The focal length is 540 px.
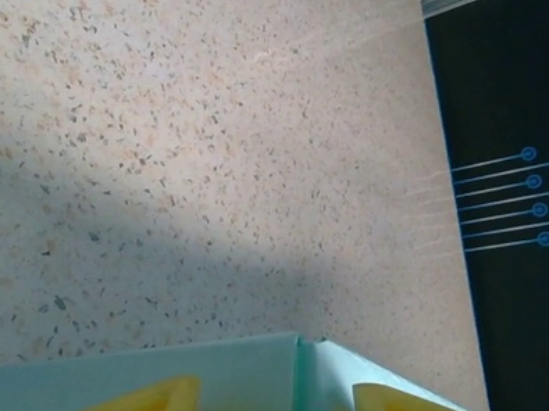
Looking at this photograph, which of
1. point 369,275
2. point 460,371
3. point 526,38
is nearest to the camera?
point 369,275

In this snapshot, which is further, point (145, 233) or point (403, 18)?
point (403, 18)

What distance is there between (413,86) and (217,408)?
1.868ft

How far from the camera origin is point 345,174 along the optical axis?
1.272ft

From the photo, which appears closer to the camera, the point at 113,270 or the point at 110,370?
the point at 110,370

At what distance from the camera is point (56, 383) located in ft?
0.395

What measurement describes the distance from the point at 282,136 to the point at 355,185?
0.339ft

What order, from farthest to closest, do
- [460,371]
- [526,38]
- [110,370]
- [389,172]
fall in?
1. [526,38]
2. [460,371]
3. [389,172]
4. [110,370]

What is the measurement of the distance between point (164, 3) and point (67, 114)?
88mm

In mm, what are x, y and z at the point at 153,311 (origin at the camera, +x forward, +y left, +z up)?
(201, 45, -40)

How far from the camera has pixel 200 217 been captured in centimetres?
23.7

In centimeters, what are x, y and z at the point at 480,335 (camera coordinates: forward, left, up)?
(68.5, -26.1, -16.5)

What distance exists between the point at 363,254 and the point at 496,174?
39.8 cm

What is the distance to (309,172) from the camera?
0.339 metres

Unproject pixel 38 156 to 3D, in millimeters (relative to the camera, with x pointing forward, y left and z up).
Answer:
(171, 75, 16)

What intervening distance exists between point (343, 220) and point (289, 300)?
3.97 inches

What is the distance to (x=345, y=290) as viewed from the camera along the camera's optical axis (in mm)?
351

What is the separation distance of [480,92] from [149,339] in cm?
66.0

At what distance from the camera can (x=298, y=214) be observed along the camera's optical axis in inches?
12.40

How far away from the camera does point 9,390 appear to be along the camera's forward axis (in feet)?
0.414

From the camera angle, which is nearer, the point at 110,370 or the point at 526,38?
the point at 110,370

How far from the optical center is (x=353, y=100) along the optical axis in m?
0.435

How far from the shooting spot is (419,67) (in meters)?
0.656
